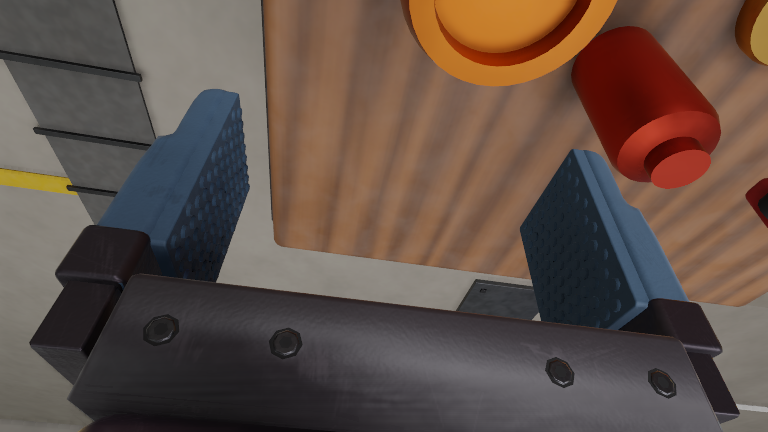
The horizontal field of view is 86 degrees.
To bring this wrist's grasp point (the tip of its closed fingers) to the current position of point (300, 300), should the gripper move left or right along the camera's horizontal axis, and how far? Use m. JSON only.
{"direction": "left", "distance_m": 0.018}

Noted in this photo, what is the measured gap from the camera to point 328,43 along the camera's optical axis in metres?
0.374

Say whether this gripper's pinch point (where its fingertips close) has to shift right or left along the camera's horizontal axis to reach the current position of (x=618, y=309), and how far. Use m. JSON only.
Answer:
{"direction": "right", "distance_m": 0.047}

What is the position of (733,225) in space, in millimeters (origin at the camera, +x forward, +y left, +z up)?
(535, -452, -12)

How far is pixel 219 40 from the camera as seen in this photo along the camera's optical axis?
1227 millimetres

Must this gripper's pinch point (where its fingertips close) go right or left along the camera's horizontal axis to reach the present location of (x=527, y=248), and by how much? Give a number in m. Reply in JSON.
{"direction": "right", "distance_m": 0.044}

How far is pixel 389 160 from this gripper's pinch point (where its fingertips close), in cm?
34.8

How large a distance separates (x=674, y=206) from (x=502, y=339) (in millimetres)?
562

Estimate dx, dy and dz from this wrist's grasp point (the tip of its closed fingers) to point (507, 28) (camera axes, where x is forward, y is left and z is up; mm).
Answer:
(94, -62, 87)

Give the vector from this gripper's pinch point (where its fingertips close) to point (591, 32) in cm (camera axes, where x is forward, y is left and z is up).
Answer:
(7.9, -10.0, 7.8)

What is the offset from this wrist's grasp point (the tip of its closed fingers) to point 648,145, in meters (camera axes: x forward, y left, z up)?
(0.160, -0.181, 0.035)

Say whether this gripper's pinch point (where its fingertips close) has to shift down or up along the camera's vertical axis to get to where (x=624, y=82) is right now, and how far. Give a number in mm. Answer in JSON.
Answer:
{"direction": "up", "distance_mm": 86}

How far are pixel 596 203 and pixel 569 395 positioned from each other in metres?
0.059

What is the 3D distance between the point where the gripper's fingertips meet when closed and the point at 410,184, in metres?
0.374

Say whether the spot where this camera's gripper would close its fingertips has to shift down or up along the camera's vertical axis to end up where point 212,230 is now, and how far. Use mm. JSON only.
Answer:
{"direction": "down", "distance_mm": 18}

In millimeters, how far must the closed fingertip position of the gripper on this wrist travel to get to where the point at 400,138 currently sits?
328

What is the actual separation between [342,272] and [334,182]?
1665 millimetres

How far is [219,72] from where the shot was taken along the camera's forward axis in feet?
4.282

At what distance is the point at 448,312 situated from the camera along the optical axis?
70 mm

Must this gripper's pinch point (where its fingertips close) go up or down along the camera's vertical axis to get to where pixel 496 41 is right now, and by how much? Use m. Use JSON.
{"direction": "up", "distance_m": 0.082}
